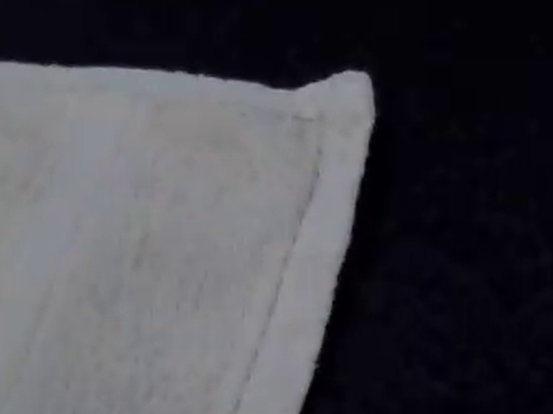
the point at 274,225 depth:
0.21 meters
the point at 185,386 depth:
0.19 meters
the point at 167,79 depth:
0.24 meters
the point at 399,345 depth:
0.19 meters
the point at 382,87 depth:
0.22 meters
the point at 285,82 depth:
0.23 meters
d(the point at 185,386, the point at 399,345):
0.05 meters
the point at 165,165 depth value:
0.23 meters
